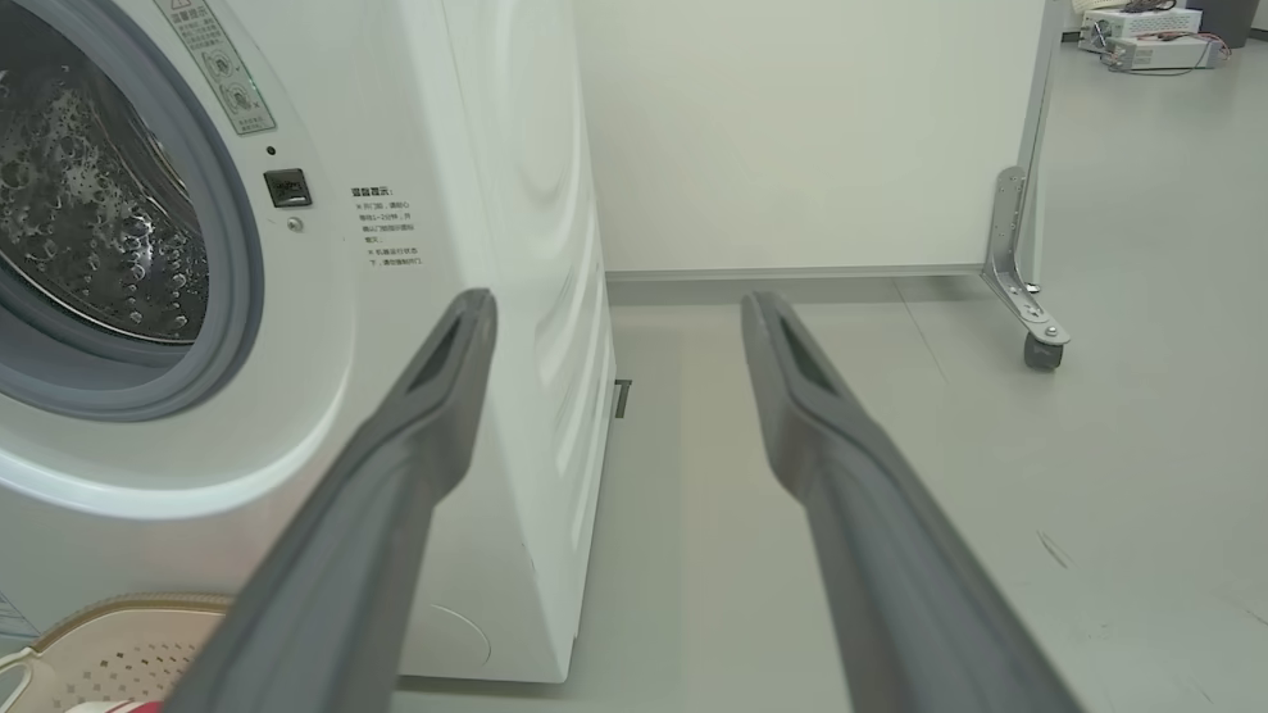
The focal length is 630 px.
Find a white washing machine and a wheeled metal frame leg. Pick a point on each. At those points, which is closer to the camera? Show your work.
White washing machine: at (181, 105), depth ≈ 34.0 cm
Wheeled metal frame leg: at (1048, 336), depth ≈ 83.9 cm
Depths: 34.0 < 83.9
Closer: white washing machine
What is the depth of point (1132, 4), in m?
2.802
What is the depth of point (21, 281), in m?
0.512
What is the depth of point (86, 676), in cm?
51.2
